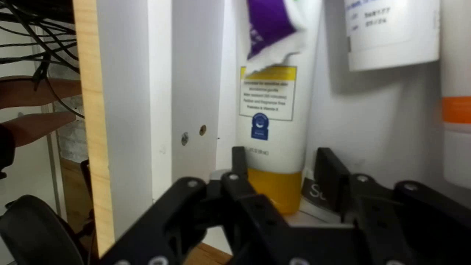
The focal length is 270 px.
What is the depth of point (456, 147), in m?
0.117
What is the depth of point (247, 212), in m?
0.092
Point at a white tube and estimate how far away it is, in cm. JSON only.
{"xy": [275, 90], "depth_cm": 15.3}
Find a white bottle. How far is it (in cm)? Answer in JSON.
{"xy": [393, 26], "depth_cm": 11.2}
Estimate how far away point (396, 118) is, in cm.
14.5
